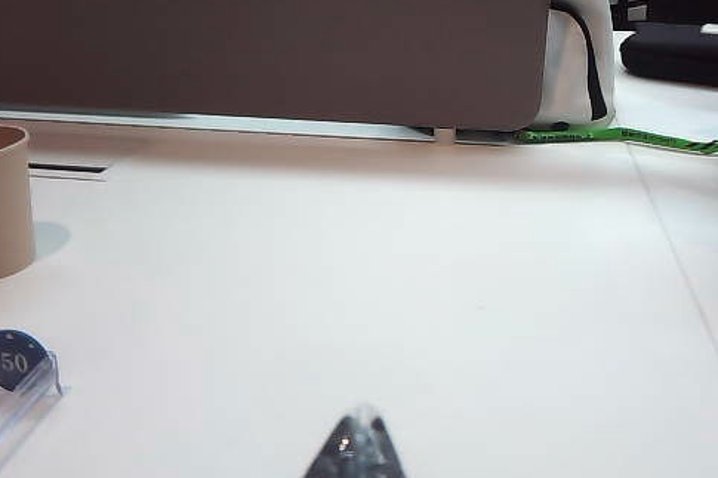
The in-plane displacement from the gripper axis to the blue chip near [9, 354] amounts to 21.1 centimeters left and 19.1 centimeters down.
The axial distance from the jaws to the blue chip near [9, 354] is 18.0 centimeters.
